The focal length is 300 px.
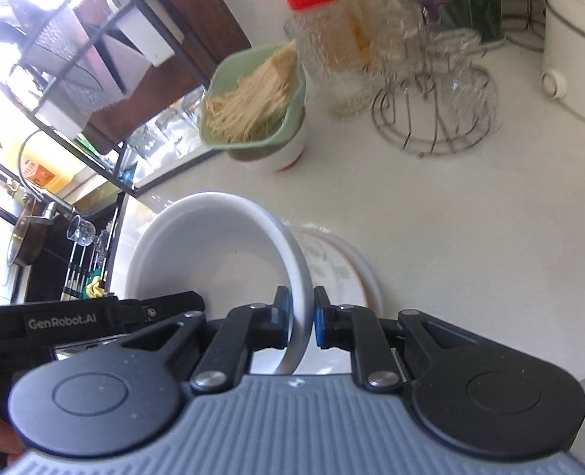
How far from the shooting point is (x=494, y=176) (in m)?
0.26

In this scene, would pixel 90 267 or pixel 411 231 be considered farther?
pixel 90 267

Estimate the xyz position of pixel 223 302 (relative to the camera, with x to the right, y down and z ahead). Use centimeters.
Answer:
(-4.2, 3.9, 17.2)

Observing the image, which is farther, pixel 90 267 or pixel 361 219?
pixel 90 267

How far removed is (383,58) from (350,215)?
199 mm

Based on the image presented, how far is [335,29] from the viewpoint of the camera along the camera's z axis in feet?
1.00

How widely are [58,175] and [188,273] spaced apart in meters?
0.81

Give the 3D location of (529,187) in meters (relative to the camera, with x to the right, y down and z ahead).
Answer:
(0.254, -0.052, 0.237)

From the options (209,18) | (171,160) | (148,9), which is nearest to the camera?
(148,9)

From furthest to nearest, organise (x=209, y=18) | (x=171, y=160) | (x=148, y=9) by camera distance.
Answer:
(x=171, y=160), (x=209, y=18), (x=148, y=9)

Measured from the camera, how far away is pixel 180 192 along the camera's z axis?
47.1cm

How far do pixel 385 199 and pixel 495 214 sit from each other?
0.12 meters

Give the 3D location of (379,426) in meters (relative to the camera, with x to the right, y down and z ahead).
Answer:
(0.016, 0.035, 0.044)

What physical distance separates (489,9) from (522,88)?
13.2 cm

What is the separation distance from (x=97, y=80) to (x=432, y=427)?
47.4cm

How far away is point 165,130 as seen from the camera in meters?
0.47

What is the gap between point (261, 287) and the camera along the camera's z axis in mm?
165

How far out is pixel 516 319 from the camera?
0.677 feet

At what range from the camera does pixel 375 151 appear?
1.108 ft

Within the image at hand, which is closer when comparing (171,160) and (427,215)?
(427,215)

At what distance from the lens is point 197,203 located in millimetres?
146

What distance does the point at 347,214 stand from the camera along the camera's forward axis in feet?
1.06

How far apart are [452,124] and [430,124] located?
2.9 centimetres
